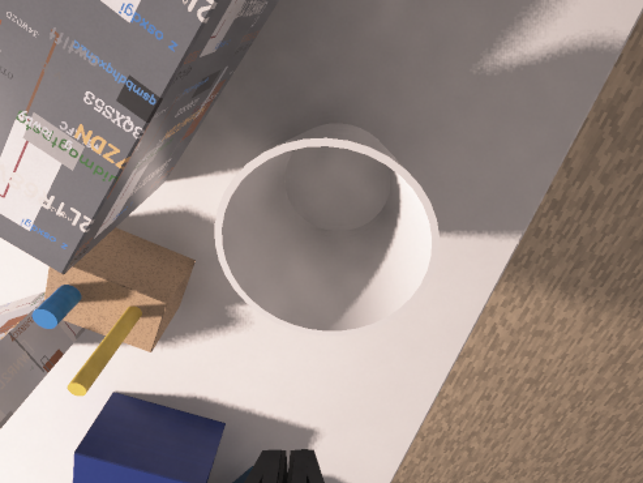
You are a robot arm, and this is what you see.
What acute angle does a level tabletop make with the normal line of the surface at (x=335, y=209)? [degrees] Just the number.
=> 90
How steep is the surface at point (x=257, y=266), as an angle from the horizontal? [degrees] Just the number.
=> 79
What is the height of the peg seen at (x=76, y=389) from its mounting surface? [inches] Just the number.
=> 2
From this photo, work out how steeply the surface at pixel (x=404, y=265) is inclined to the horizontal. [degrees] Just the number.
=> 79
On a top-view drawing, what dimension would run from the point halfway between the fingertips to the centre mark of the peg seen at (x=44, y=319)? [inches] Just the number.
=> 6
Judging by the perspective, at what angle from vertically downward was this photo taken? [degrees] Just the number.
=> 29
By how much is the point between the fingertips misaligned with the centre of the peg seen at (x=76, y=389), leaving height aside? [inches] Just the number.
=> 5
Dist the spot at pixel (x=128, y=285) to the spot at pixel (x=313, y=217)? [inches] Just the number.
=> 4
